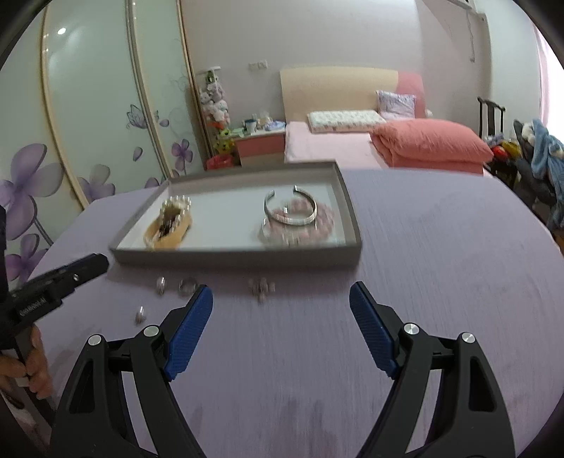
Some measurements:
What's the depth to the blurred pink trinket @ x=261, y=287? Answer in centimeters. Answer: 20.5 centimeters
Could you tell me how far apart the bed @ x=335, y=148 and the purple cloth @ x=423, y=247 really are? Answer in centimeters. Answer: 123.6 centimeters
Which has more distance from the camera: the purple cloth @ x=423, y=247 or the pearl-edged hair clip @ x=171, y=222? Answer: the pearl-edged hair clip
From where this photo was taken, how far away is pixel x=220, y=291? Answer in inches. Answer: 8.2 inches
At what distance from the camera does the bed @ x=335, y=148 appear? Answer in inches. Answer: 51.7 inches
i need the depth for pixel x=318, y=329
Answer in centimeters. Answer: 16.5 centimeters
